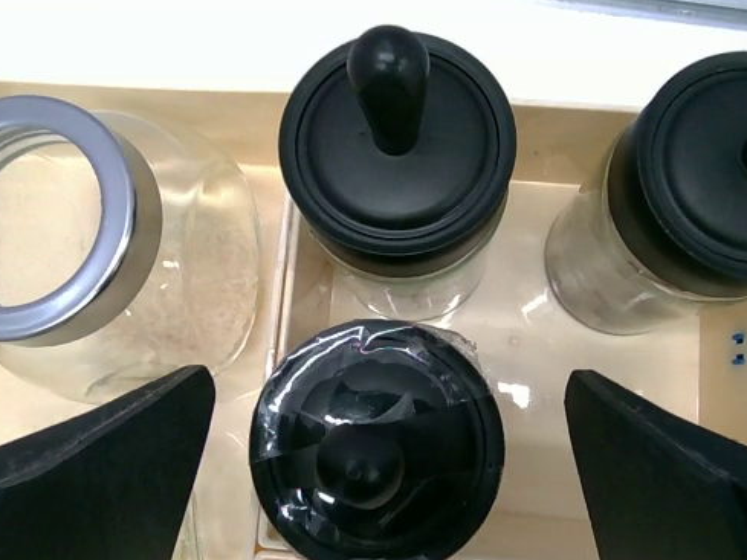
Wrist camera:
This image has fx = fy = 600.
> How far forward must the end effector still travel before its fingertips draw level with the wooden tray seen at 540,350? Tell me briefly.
The wooden tray seen at 540,350: 0.066 metres.
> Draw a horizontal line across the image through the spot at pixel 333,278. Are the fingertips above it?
No.
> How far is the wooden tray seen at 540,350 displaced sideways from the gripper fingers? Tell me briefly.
Probably 0.059 metres to the right.
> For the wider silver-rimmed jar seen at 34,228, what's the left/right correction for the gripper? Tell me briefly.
0.161 metres to the left.
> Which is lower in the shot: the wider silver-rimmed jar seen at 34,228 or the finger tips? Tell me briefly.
In the shot, the finger tips appear lower than the wider silver-rimmed jar seen at 34,228.
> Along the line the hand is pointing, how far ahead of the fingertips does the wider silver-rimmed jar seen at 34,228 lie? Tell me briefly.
Still 0.112 metres.
